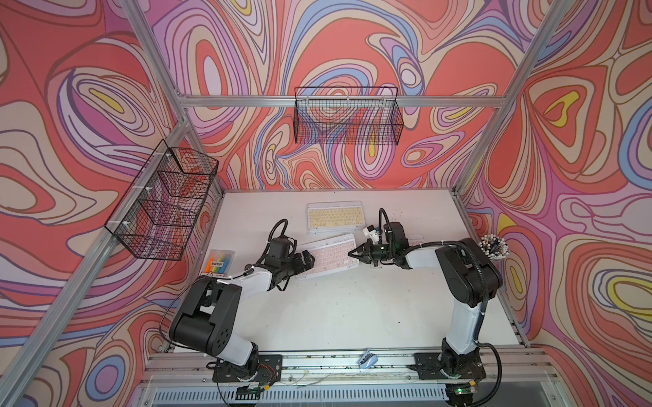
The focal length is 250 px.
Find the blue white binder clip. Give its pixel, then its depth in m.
(368, 360), 0.749 m
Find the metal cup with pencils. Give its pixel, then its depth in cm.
(494, 246), 84.4 cm
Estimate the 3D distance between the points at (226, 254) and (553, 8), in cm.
131.2
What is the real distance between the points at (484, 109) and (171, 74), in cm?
113.5
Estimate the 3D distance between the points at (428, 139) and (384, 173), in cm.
24.0
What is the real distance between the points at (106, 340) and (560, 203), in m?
1.272
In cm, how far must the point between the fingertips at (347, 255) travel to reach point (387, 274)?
17.1
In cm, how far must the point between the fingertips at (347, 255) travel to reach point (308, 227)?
22.9
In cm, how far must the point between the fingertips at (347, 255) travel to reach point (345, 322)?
23.3
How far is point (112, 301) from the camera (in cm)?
64.9
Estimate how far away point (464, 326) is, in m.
0.594
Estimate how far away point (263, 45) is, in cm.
79.9
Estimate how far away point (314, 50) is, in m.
0.810
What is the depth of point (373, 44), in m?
0.800
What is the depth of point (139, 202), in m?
0.679
